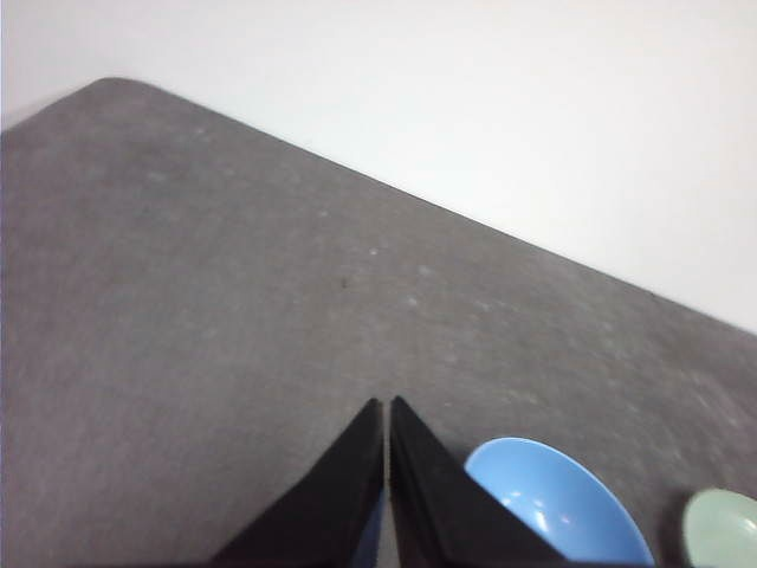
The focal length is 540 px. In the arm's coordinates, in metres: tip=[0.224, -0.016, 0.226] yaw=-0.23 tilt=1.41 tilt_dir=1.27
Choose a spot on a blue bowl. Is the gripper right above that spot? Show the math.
Blue bowl: pixel (548, 490)
Going straight down, the gripper lands: below the picture
Offset right in the picture ≈ 0.195 m
Offset up in the picture ≈ 0.165 m
Picture right, in the arm's axes = (cos(yaw), sin(yaw)) = (cos(-0.23), sin(-0.23)) = (0.974, -0.228)
Picture up, in the arm's axes = (-sin(yaw), cos(yaw)) = (0.228, 0.974)
Move = offset right × picture right + offset up × picture up = 0.195 × (0.974, -0.228) + 0.165 × (0.228, 0.974) = (0.228, 0.116) m
New position = tip + move = (0.224, -0.016) + (0.228, 0.116) = (0.452, 0.100) m
Length of the move = √(0.228² + 0.116²) = 0.256 m
Lined up (within 0.02 m)? 0.256 ≥ 0.02, so no
